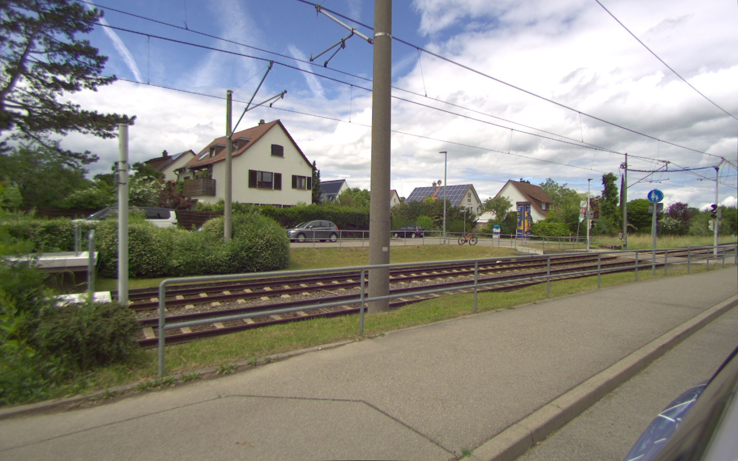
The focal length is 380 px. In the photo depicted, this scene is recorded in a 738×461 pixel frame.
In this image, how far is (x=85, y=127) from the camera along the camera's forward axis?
3390 centimetres

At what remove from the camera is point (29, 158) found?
20.4 meters

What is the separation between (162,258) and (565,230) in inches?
1634

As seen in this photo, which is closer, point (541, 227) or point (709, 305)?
point (709, 305)

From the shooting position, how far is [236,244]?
49.8ft

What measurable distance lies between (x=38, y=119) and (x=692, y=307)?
46612mm

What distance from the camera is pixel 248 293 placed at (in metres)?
10.8

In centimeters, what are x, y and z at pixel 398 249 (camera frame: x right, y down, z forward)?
(203, 137, 2270)

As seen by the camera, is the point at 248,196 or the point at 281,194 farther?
the point at 281,194

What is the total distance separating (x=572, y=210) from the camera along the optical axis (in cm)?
4357

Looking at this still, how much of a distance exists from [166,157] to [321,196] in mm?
30266

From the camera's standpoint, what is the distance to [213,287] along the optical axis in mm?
11749

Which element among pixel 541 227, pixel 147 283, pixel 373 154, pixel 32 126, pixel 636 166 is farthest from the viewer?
pixel 541 227

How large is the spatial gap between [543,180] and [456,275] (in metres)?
67.9

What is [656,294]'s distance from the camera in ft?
26.2

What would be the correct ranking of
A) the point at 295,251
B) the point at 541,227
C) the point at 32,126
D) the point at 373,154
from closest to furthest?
the point at 373,154, the point at 295,251, the point at 32,126, the point at 541,227

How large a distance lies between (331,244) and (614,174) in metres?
45.3

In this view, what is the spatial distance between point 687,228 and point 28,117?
87.6 m

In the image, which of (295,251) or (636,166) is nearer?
(295,251)

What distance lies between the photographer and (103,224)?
13.3 metres

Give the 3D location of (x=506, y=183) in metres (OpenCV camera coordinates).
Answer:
(21.56, -6.16, 57.73)

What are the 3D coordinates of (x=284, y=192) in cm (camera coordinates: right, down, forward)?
(-725, -295, 3468)

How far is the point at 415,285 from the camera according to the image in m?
13.0
